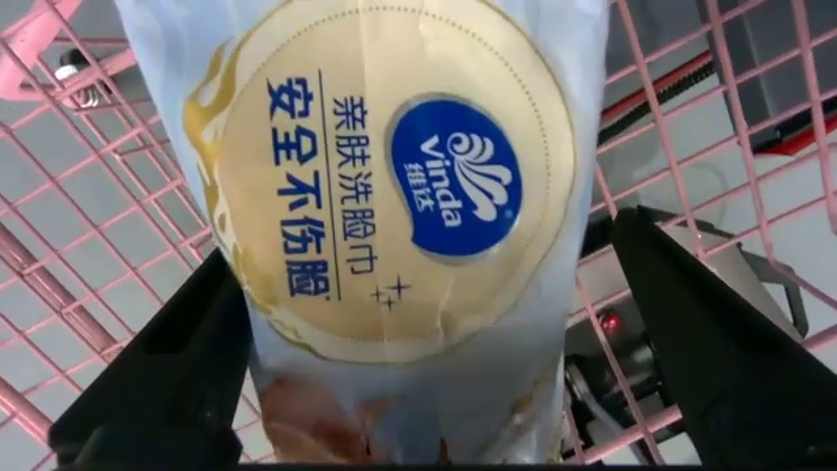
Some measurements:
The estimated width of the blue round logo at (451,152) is 0.020 meters.
